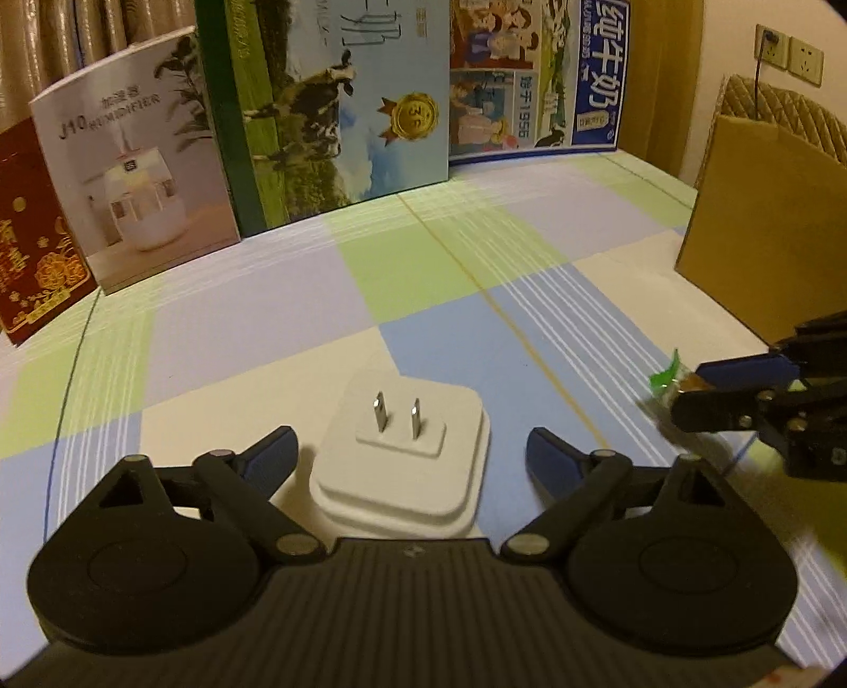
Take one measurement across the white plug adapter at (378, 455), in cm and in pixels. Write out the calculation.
Actual size ≈ 6.1 cm
Endpoints: (321, 443), (483, 478)
Size in the image = √((483 − 321)² + (478 − 443)²) = 166 px
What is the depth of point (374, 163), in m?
0.313
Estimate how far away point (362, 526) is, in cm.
13.5
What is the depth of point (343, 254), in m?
0.274
